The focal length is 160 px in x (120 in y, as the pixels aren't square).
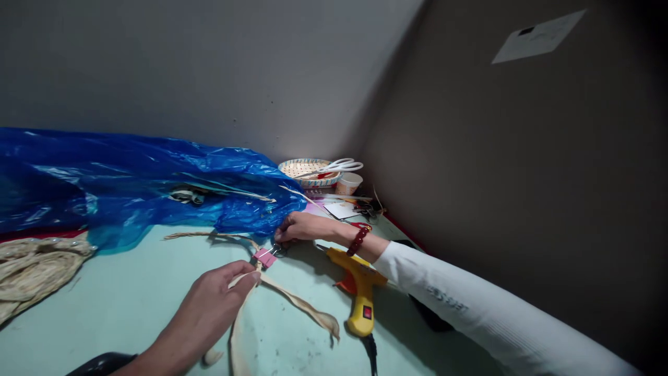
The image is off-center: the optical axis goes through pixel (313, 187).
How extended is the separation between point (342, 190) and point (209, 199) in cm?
34.5

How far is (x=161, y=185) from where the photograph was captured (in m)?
0.30

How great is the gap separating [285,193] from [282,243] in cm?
13.7

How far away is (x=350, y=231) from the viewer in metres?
0.21

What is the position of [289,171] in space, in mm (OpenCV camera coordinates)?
(-69, -62, 462)

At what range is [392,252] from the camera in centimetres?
18.4

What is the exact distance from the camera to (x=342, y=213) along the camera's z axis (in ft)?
1.31

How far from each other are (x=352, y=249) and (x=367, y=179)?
0.35 metres

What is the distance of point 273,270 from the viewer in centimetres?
25.3

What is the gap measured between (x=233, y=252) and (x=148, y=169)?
25.1 cm

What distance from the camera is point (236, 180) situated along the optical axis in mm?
396

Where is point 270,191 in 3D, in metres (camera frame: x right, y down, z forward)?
(-0.104, 0.009, 0.387)

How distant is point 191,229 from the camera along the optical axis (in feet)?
0.96

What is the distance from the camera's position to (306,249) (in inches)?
11.51

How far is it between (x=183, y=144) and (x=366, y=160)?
0.44 meters

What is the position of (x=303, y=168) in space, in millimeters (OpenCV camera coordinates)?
(-32, -80, 496)

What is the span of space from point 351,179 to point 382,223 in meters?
0.16

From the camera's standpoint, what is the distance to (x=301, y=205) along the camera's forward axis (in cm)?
30.9
